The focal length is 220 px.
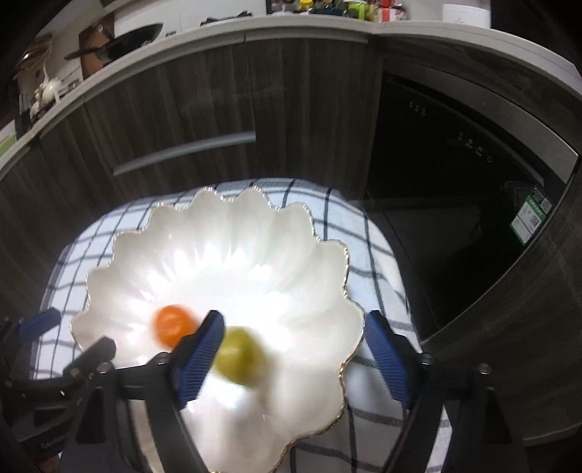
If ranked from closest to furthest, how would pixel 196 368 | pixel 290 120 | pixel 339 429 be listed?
pixel 196 368 < pixel 339 429 < pixel 290 120

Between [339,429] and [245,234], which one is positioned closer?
[339,429]

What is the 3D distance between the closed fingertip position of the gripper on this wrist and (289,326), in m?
0.077

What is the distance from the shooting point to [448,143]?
0.337m

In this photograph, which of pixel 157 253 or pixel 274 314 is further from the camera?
pixel 157 253

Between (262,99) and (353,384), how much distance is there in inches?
28.28

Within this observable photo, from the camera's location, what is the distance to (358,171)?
0.820 meters

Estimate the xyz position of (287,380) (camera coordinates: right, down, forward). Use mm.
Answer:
(-5, 108, 165)

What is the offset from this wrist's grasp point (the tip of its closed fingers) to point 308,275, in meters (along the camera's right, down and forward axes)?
(0.012, -0.015, 0.073)

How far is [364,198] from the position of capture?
0.882 m

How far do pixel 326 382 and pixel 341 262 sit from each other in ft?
0.301

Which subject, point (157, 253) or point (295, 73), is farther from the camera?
point (295, 73)

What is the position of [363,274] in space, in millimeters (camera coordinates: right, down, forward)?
(77, 26, 238)

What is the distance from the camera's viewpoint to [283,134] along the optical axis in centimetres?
67.4

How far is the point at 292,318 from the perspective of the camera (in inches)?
7.94

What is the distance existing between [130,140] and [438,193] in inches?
37.29

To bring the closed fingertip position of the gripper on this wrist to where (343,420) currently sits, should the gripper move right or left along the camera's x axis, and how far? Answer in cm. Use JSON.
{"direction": "right", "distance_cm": 3.9}

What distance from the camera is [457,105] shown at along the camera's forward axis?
27.1 cm

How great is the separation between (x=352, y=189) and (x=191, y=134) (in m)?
0.660

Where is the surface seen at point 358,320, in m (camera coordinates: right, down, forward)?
(0.043, 0.046, 0.140)

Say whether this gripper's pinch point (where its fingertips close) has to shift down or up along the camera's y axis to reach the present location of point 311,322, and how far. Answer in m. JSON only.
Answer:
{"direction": "down", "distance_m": 0.025}

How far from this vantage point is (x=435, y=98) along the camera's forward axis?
1.048 feet

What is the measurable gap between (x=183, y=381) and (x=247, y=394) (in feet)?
0.413

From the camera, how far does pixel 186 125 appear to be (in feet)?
1.913

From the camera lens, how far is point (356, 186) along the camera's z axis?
2.888 feet

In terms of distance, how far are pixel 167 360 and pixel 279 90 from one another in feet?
2.337

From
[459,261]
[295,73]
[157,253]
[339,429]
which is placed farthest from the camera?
[295,73]
